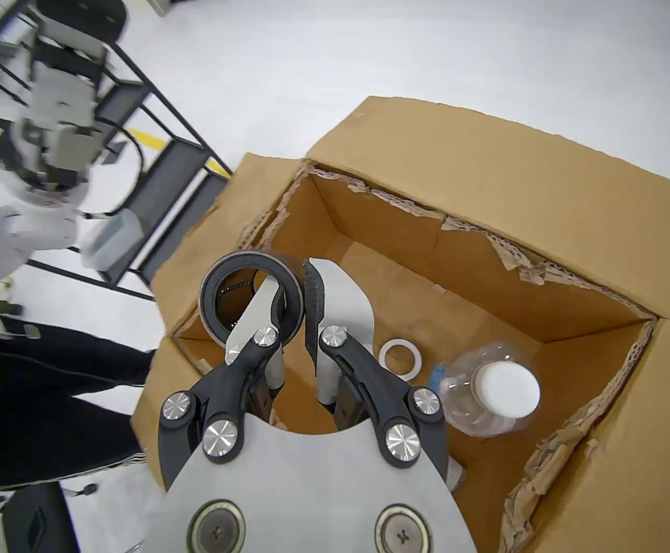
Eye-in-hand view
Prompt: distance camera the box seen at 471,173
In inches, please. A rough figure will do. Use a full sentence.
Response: From where the picture was taken, the box seen at 471,173 is about 8 inches away.

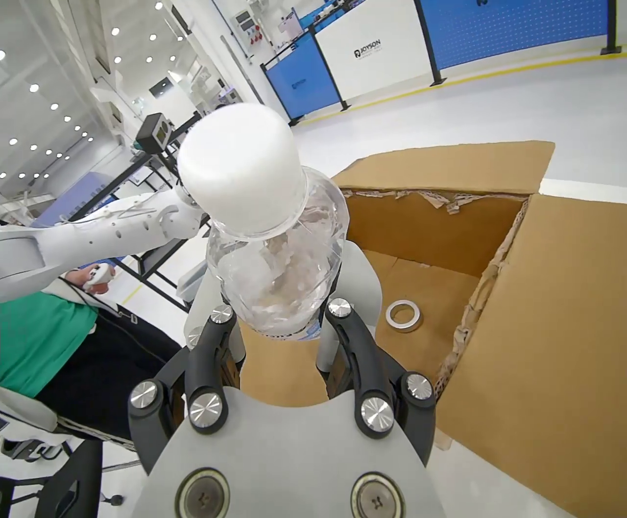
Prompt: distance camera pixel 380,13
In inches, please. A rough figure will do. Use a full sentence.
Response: From where the picture was taken, pixel 380,13 is about 91 inches away.

